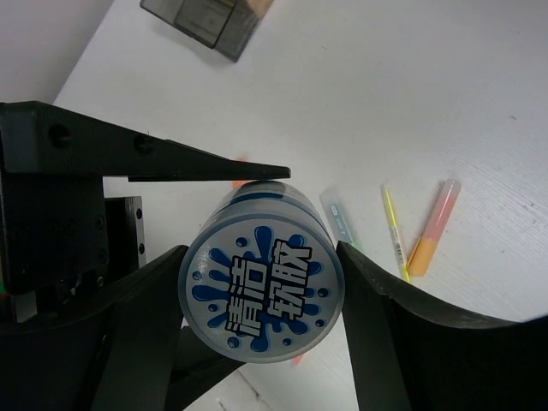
Operator: By what amount is the spot at pixel (338, 391) deeper than the blue-and-white cylinder at pixel (261, 295), in inches?
Robot: 12.3 inches
Operator: Does the spot at pixel (173, 351) fall at a range of less than 7 inches from the camera?
Robot: yes
Operator: Estimate the distance from the camera to the spot at pixel (214, 353). In inches, please.
Robot: 6.5 inches
Operator: Of the spot at pixel (220, 73) and the spot at pixel (45, 244), which one is farther from the camera?
Robot: the spot at pixel (220, 73)
Operator: Along the viewing direction, how far away is the spot at pixel (495, 19), in inches?
Robot: 15.3 inches
Operator: If you measured straight from the blue-and-white cylinder at pixel (261, 295) to the spot at pixel (45, 244) with a ruler, what would you get, in inches?
Robot: 3.0 inches
Operator: Distance of the spot at pixel (73, 221) from the lens, in inches?
Robot: 5.0 inches
